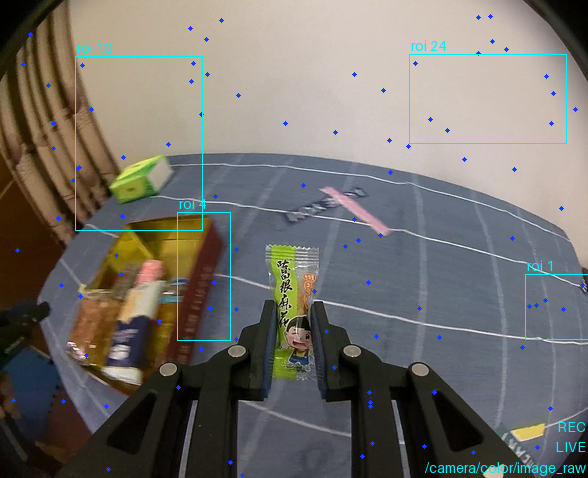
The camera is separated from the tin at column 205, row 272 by 254 mm.
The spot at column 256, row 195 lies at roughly 369 mm from the camera.
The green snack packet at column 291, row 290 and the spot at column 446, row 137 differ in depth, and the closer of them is the green snack packet at column 291, row 290.
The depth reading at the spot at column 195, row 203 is 380 mm.
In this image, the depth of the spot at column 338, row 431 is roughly 149 mm.
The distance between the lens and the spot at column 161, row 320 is 215 mm.
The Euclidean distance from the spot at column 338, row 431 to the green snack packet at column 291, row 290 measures 147 mm.
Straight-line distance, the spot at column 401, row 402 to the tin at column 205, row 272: 241 mm.
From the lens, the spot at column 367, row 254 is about 268 mm away.
